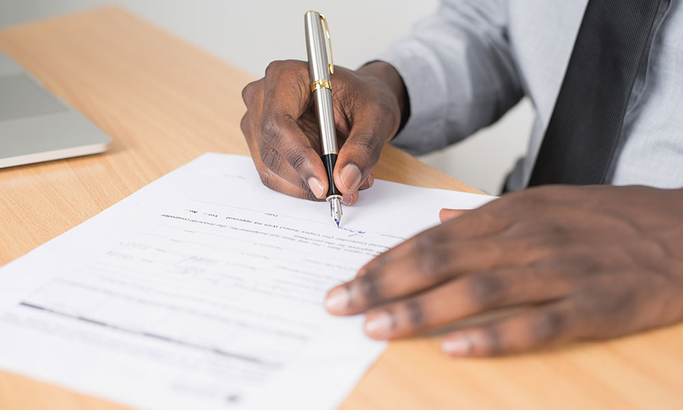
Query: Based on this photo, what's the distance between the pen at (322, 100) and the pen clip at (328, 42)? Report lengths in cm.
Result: ~5.4 cm
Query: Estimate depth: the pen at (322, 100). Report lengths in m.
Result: ~0.489 m
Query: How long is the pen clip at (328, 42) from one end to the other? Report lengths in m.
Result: ~0.039 m
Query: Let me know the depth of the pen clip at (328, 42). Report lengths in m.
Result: ~0.523 m
